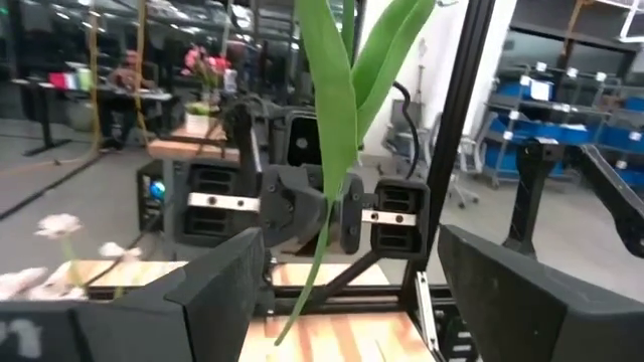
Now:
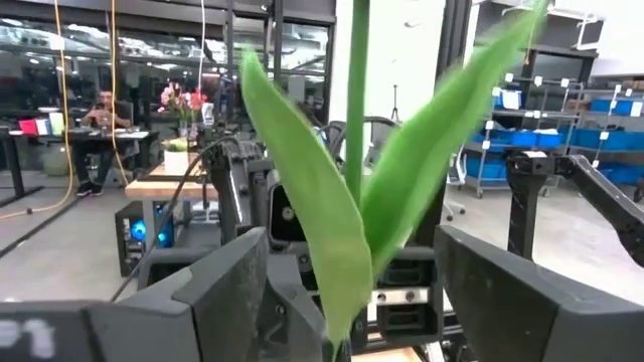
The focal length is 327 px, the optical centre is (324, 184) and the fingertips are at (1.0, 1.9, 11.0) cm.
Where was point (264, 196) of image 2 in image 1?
[281, 138]
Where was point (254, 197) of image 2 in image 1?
[272, 145]
